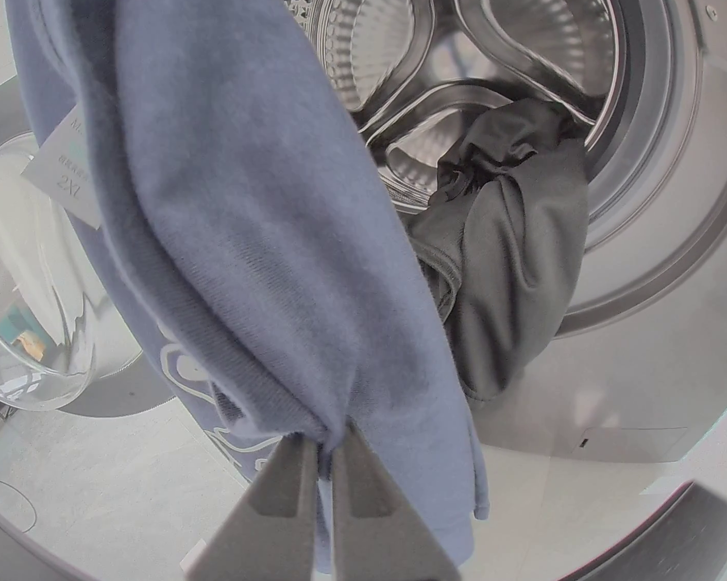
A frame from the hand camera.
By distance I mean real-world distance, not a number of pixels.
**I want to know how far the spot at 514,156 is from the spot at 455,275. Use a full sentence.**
The direct distance between the spot at 514,156 and the spot at 455,275 works out to 15.0 centimetres.

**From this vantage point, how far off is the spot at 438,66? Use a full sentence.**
The spot at 438,66 lies at roughly 30.7 centimetres from the camera.

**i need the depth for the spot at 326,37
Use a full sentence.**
The scene depth at the spot at 326,37 is 34.5 centimetres.

